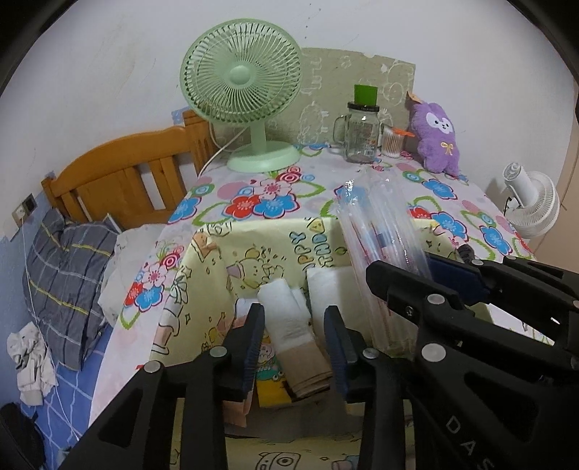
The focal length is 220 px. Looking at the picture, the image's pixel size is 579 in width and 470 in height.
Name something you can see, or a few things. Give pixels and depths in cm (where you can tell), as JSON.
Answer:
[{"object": "pillow", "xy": [65, 268]}, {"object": "yellow cartoon-print fabric box", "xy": [224, 260], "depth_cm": 17.8}]

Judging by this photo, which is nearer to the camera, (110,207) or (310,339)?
(310,339)

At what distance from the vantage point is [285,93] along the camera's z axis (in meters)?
0.32

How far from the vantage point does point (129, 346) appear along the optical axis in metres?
0.18

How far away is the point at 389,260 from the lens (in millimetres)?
112

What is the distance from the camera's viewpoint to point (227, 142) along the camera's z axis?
1.862ft

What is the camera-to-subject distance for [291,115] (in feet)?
1.70

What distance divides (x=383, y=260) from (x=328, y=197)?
0.27 m

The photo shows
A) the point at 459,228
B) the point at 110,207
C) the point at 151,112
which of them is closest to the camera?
the point at 459,228

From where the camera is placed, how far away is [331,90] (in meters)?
0.46

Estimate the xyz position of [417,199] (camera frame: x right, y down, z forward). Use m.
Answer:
(0.234, -0.099, 0.361)

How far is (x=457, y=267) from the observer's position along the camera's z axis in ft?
0.29

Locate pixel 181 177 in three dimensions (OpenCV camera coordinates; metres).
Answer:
(-0.355, -0.241, 0.622)

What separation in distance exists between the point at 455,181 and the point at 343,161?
0.991 feet

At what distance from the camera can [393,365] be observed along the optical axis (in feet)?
0.21

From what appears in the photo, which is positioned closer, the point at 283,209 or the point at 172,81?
the point at 283,209

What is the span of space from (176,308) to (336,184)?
14.11 inches

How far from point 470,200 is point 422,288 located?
47.2cm
